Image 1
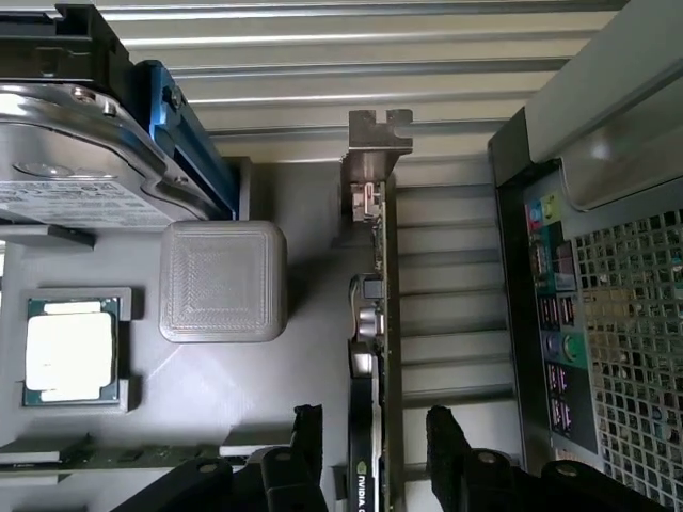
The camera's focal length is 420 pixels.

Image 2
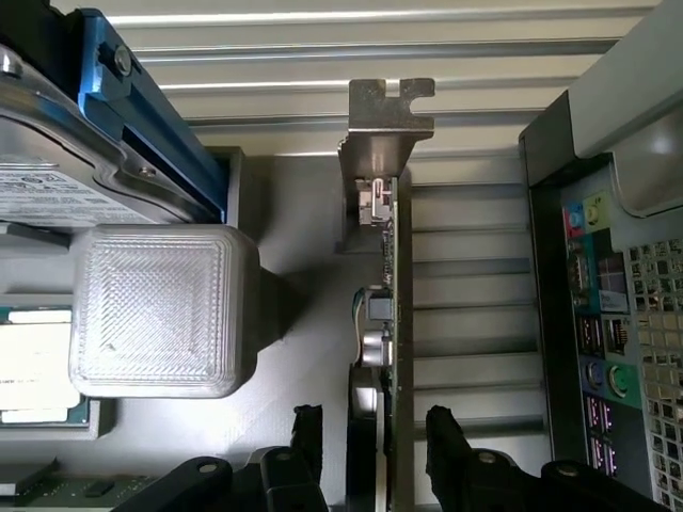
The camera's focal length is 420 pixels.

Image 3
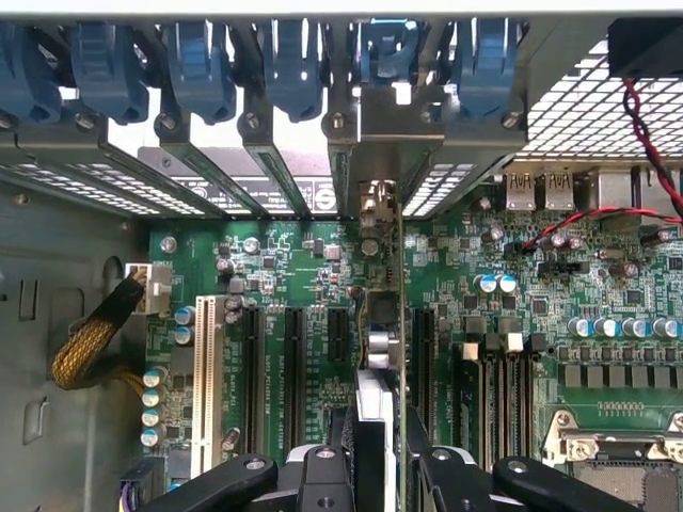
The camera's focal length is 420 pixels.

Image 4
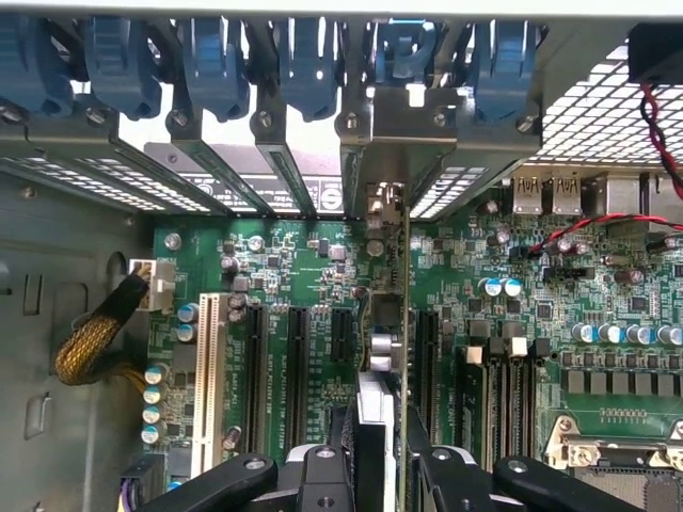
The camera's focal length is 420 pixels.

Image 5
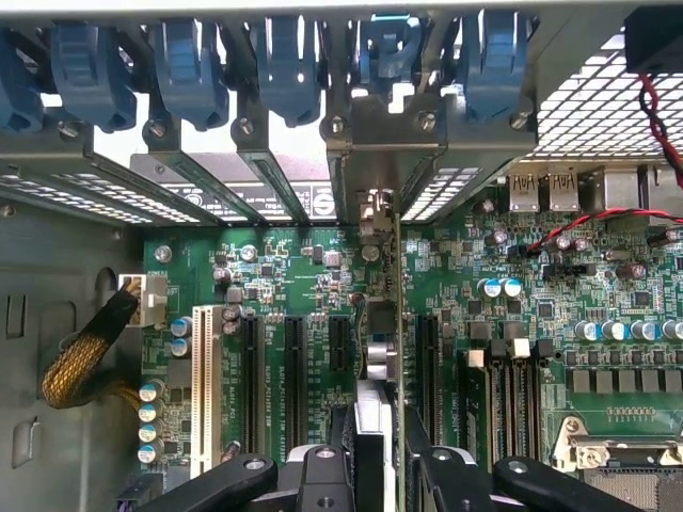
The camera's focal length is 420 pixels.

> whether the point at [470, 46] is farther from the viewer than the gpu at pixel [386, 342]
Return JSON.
{"value": false}
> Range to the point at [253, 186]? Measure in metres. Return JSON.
{"value_m": 0.202}
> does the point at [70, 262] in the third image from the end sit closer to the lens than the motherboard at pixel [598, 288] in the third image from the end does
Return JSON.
{"value": true}
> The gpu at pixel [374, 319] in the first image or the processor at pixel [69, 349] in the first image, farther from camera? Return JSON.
{"value": "processor"}
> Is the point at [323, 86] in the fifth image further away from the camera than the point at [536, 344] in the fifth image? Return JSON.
{"value": false}
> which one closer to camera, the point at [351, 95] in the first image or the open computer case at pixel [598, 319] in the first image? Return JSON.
{"value": "open computer case at pixel [598, 319] in the first image"}
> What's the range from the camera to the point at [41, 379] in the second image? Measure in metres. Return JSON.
{"value_m": 0.187}
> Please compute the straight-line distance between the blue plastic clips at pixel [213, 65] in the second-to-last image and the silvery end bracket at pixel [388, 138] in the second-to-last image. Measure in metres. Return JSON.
{"value_m": 0.041}
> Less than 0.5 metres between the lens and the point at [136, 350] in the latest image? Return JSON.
{"value": true}
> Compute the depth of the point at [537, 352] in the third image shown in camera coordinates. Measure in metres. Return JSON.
{"value_m": 0.187}
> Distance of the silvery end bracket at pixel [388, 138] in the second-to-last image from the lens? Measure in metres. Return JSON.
{"value_m": 0.099}
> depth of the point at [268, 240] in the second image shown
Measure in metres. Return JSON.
{"value_m": 0.212}
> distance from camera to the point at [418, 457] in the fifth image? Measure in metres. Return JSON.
{"value_m": 0.097}
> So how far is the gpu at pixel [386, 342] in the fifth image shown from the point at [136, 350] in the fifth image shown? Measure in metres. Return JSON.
{"value_m": 0.124}
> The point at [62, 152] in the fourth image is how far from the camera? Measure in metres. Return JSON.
{"value_m": 0.108}
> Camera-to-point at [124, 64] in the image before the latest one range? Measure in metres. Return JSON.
{"value_m": 0.087}
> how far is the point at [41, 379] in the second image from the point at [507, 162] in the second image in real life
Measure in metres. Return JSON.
{"value_m": 0.248}
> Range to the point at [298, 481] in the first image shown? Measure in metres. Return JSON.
{"value_m": 0.085}
